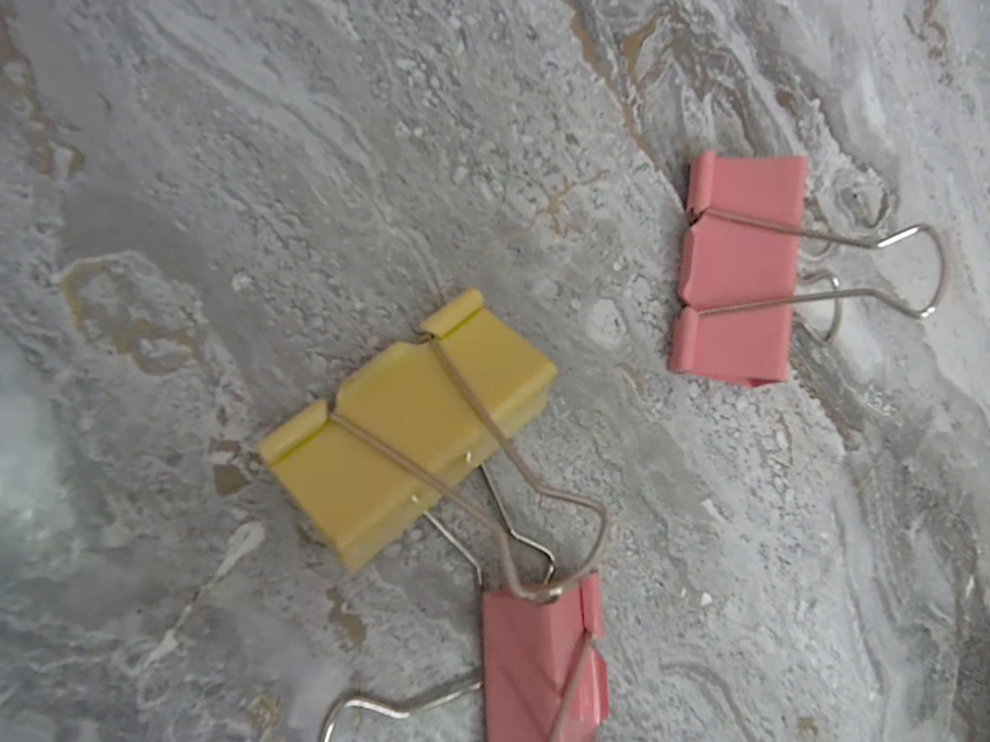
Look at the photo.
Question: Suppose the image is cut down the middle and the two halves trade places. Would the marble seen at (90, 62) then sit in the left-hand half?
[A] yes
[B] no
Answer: B

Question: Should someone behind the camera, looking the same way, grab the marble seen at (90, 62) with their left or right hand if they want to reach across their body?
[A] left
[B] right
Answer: B

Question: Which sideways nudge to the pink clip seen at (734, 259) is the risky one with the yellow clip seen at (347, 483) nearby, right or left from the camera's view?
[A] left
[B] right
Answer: A

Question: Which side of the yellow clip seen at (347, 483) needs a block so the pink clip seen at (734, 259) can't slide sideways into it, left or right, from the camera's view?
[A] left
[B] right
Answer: B

